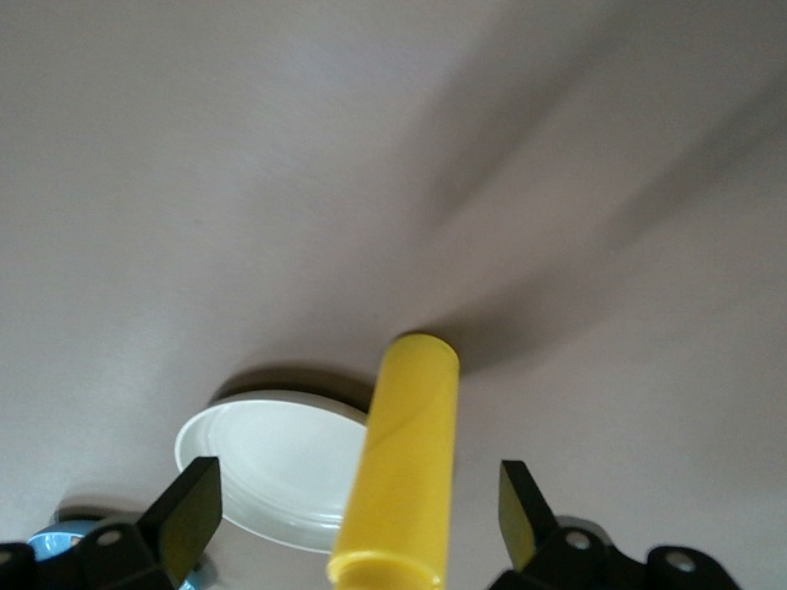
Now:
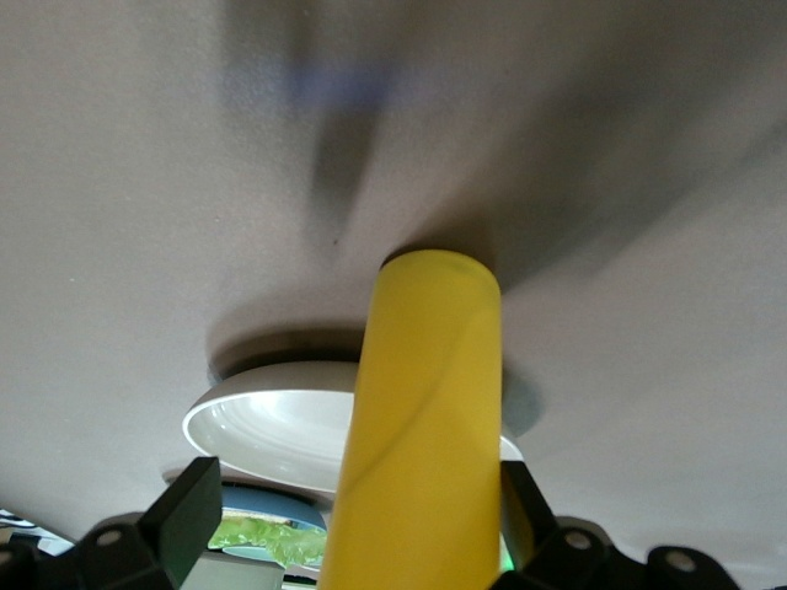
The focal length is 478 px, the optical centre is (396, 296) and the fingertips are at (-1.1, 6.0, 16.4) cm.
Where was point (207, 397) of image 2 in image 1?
[216, 404]
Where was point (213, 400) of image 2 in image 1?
[223, 404]
